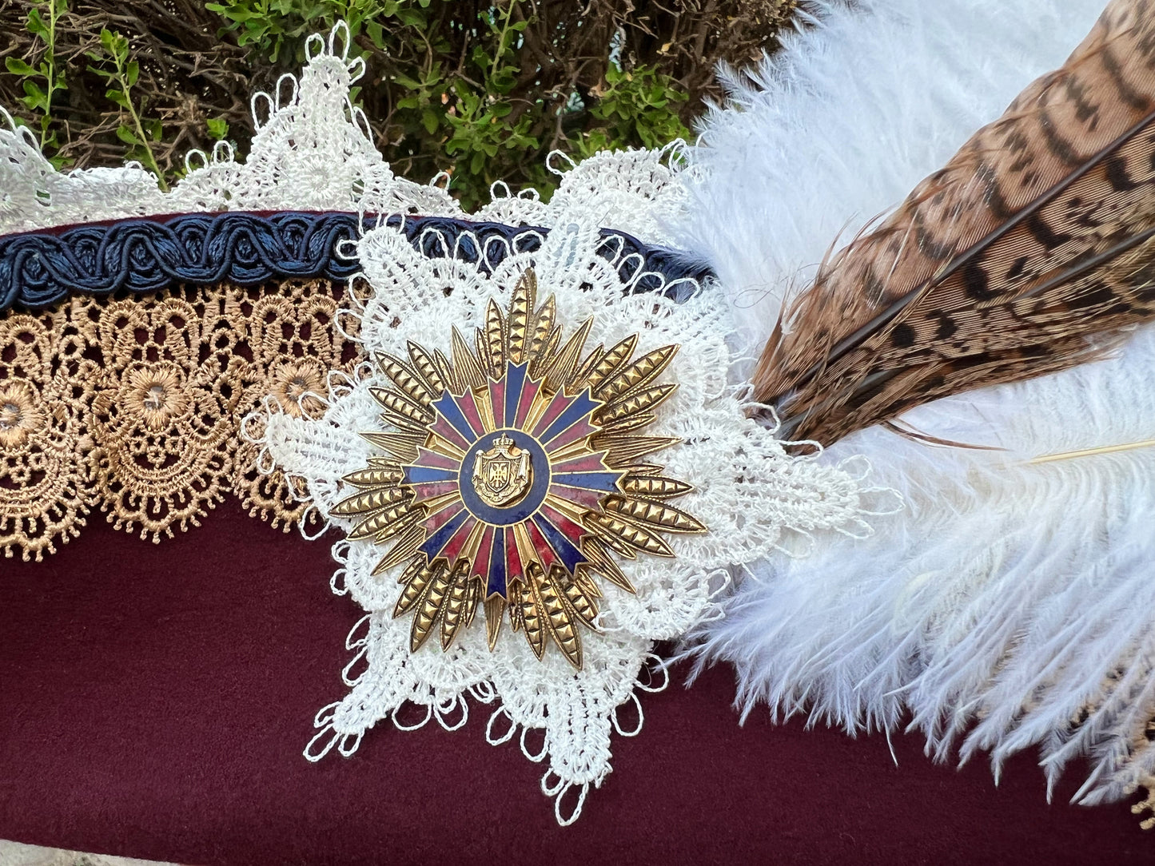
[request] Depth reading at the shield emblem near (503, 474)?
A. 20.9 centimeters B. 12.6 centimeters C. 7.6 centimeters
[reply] A.
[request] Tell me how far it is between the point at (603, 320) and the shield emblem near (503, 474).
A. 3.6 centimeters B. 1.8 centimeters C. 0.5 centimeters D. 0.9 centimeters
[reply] A.
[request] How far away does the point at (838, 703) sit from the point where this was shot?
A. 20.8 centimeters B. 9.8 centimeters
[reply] A.
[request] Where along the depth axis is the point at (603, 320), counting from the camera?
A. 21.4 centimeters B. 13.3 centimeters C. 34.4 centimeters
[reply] A.
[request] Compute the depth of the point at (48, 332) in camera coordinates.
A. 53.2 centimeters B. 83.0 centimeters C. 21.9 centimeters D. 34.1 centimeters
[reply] C.
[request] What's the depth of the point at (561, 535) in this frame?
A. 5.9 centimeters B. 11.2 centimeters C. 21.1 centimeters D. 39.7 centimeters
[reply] C.
